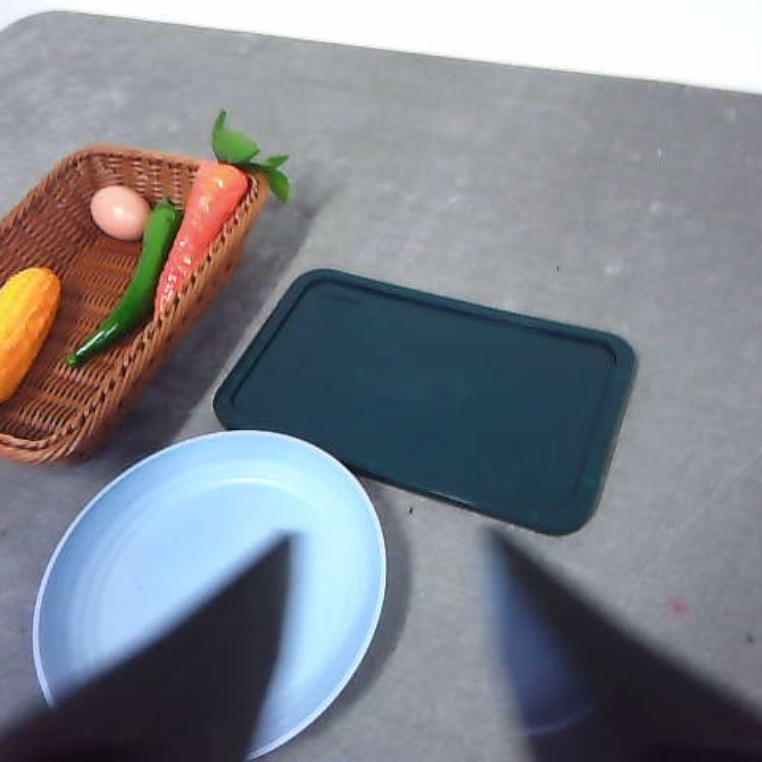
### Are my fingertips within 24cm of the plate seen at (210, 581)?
no

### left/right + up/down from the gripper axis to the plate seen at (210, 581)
10.8cm to the left, then 19.8cm down

